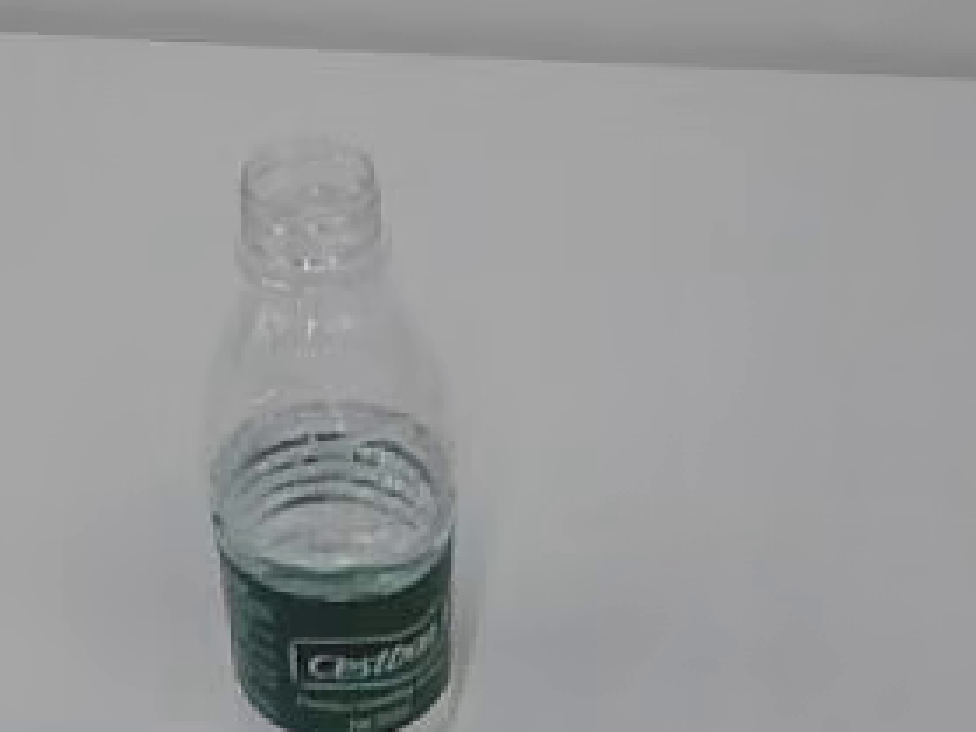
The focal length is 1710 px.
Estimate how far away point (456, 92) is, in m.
0.688
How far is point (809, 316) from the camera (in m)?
0.586
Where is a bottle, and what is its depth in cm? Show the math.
Location: (334, 474)
Edges: (207, 465), (452, 459)
Apparent size = sqrt((452 - 207)^2 + (465 - 459)^2) = 245 px
Actual size: about 5.7 cm
Depth = focal length * actual size / apparent size = 1710 * 5.7 / 245 = 39.8 cm
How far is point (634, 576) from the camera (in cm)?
50.9
